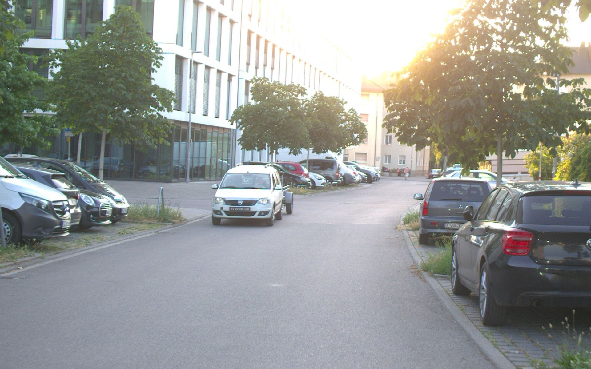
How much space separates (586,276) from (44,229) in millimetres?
10928

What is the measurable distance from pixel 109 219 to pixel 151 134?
545 cm

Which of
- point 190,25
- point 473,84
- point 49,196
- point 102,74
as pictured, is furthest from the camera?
point 190,25

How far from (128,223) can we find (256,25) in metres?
44.0

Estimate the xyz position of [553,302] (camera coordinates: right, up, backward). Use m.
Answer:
(2.36, -1.10, -9.57)

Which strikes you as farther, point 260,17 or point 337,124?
point 260,17

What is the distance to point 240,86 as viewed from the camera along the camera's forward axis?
223 feet

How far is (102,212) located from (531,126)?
36.2 ft

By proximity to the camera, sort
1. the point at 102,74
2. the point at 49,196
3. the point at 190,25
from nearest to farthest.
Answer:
the point at 49,196, the point at 102,74, the point at 190,25

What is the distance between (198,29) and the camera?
189 ft

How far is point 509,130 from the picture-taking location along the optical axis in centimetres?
1608

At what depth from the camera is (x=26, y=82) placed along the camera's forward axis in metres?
37.0

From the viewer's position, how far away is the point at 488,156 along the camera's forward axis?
1734 centimetres

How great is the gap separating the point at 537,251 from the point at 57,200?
10.7m

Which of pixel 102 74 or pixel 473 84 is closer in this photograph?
pixel 473 84

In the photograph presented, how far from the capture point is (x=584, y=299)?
9489 mm

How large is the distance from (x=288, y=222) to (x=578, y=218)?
70.2 ft

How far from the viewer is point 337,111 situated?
211ft

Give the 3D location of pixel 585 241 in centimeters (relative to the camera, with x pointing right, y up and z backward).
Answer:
(265, -55, -956)

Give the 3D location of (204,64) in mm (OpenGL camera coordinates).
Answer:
(-5025, 6524, -59481)

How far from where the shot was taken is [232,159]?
67.1 meters

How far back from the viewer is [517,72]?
1556 centimetres

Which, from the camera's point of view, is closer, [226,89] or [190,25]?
[190,25]
